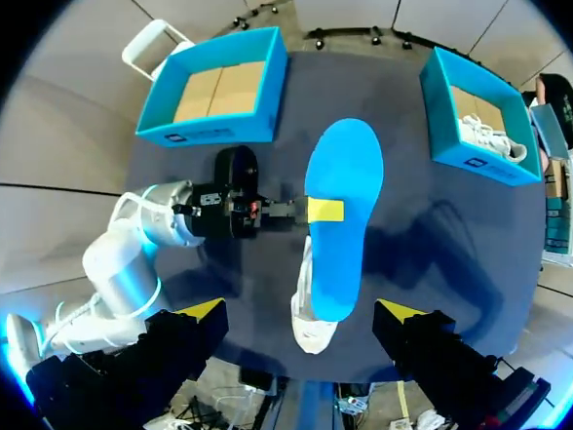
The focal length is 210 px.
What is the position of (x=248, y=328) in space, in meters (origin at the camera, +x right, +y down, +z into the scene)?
(-0.106, 0.301, 0.487)

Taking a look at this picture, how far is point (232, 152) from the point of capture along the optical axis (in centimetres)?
22.5

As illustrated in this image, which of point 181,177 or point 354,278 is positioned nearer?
point 354,278

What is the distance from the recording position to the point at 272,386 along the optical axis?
2.936ft

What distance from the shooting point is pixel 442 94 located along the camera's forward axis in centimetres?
31.1

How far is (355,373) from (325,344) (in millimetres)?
187

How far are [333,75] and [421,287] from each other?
0.614 meters

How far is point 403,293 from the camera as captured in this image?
417mm

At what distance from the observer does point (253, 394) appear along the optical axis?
1.257 metres

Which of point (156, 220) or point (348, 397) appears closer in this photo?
point (156, 220)

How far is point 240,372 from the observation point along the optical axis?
920mm

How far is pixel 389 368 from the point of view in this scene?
0.408 meters

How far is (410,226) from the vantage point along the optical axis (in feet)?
1.385

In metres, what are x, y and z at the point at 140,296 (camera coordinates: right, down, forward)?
(-0.200, 0.105, 0.210)

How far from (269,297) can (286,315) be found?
0.063 m

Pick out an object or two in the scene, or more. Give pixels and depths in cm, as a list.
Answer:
- insole (343,225): 21.3 cm

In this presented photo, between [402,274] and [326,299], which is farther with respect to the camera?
[402,274]

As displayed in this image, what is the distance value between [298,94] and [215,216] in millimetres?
438
